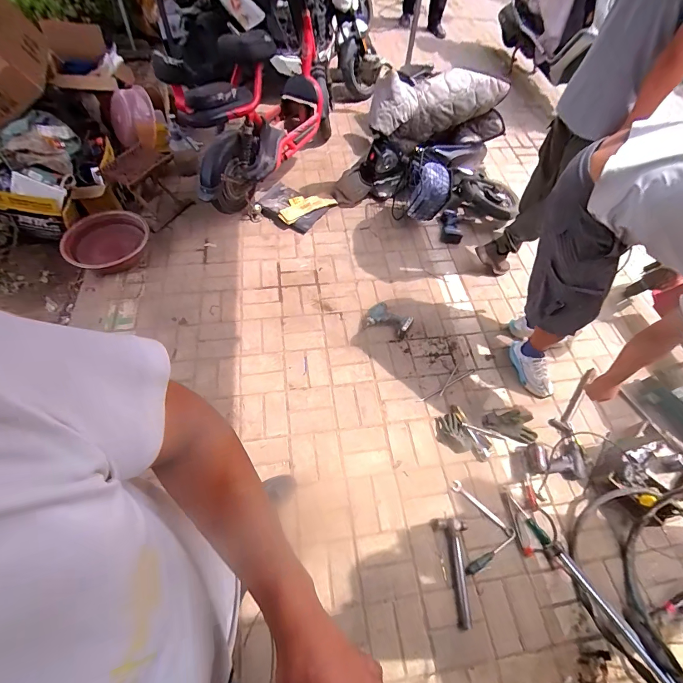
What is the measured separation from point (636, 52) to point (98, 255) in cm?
222.3

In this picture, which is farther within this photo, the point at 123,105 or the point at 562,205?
the point at 123,105

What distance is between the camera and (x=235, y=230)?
1.94 metres

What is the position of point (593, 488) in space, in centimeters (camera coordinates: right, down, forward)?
(98.1, 57.2, 135.4)

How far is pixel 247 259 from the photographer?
185.0cm

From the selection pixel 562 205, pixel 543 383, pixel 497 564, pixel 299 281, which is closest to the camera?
pixel 562 205

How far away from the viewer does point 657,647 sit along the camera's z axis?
94.9cm

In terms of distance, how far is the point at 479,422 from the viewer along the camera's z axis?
1480 millimetres

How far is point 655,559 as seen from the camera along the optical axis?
4.150 feet

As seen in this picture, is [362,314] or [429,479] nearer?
[429,479]

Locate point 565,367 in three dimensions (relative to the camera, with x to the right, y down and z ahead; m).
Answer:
(1.050, 0.122, 1.629)

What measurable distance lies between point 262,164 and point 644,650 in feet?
7.60

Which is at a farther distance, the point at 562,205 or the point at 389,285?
the point at 389,285

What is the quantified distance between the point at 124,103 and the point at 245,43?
3.252ft

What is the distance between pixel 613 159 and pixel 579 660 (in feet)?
4.94

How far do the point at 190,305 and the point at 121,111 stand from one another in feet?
4.29

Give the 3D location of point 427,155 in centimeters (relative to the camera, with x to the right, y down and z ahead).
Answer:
(44.2, -95.5, 178.5)

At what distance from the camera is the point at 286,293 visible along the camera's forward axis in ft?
5.80

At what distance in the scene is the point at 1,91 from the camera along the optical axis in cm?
160.9

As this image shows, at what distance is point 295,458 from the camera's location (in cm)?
138.4

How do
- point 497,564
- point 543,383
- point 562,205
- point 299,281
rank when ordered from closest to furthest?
point 562,205 → point 497,564 → point 543,383 → point 299,281

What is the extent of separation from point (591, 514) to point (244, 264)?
6.122ft

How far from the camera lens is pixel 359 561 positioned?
1.20m
